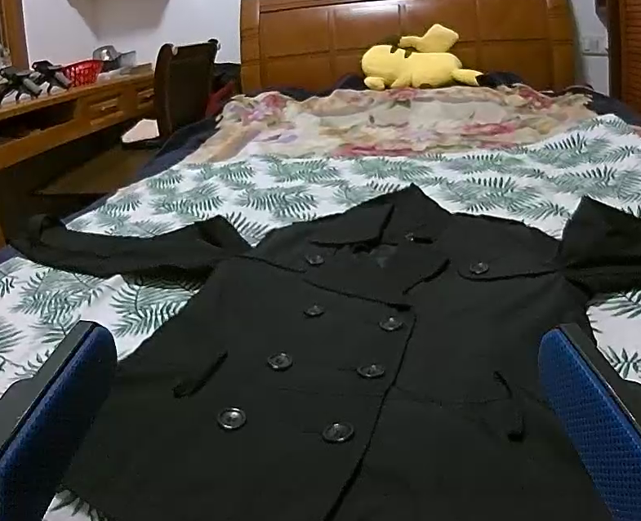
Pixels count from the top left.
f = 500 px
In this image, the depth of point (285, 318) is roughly 22.2 inches.
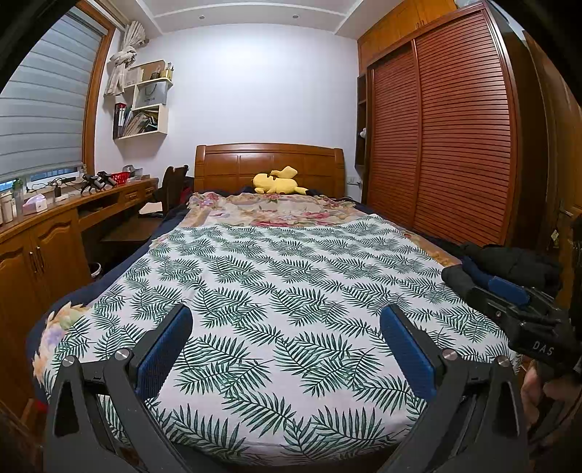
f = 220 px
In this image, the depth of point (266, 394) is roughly 11.7 inches.
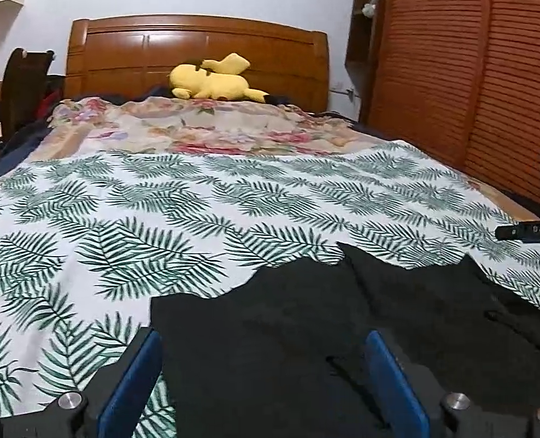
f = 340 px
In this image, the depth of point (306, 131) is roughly 52.6 inches.
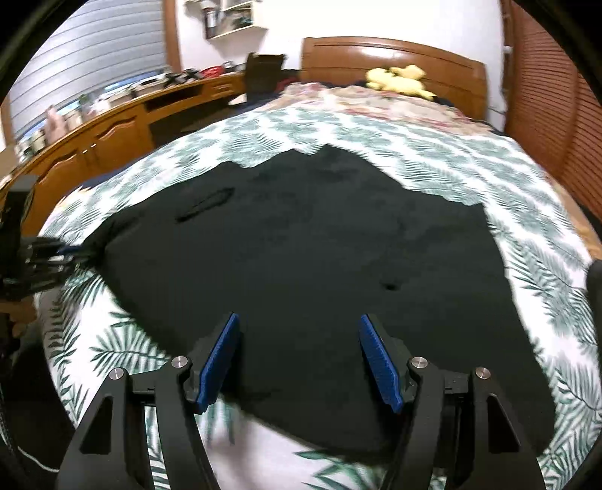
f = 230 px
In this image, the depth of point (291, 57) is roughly 56.1 inches.
